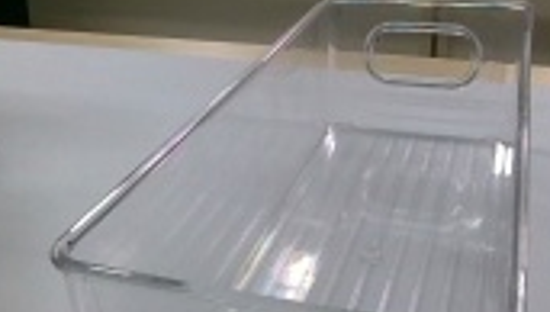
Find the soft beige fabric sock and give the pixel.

Not in this picture

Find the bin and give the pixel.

(316, 258)

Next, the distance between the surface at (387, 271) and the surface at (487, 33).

0.140 metres

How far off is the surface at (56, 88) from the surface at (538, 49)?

1.292 metres

